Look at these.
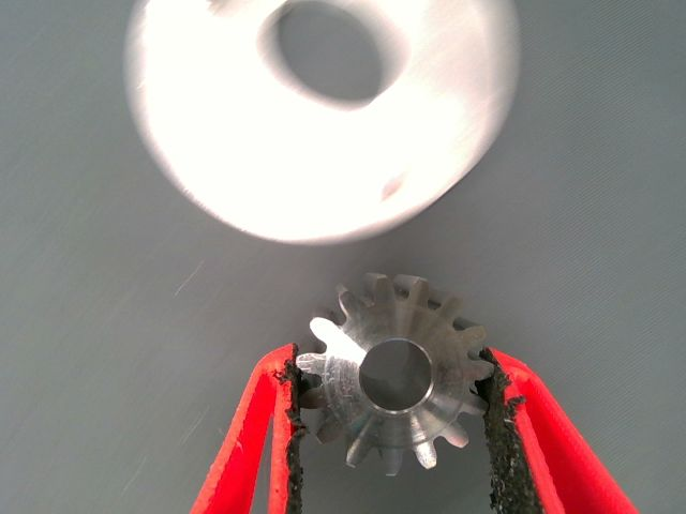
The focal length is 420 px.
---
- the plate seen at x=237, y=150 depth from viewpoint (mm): 148
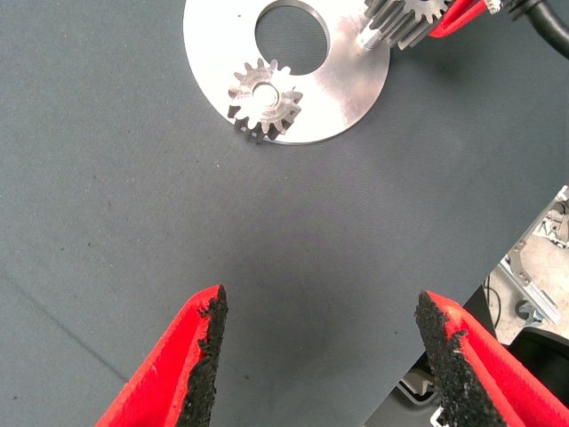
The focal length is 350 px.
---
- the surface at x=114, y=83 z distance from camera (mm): 205
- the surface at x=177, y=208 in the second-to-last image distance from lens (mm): 148
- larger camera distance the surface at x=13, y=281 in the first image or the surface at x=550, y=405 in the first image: surface at x=13, y=281 in the first image
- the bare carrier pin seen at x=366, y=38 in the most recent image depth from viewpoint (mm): 230
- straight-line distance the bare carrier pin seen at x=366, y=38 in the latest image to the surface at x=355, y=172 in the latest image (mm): 89
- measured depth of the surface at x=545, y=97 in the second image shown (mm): 273
